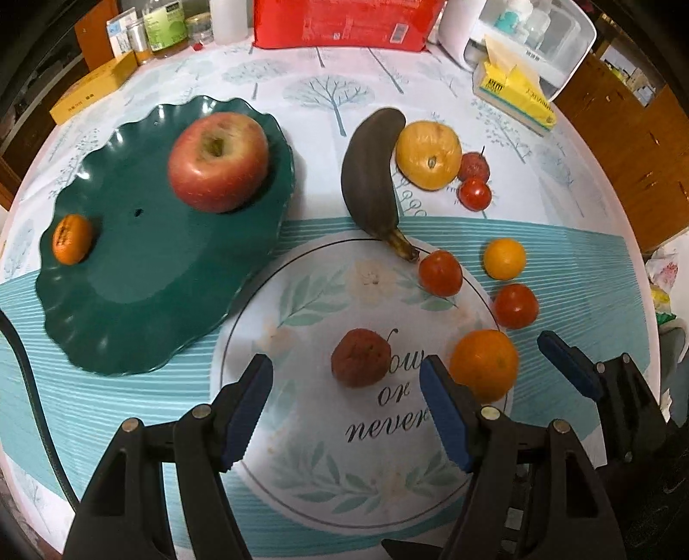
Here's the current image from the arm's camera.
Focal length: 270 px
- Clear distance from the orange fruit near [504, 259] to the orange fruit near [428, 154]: 5.4 centimetres
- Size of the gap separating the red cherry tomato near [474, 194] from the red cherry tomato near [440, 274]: 6.6 centimetres
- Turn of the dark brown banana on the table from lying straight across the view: 89 degrees
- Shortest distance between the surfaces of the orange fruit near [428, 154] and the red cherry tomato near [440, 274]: 5.8 centimetres
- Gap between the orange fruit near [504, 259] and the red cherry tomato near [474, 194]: 3.5 centimetres
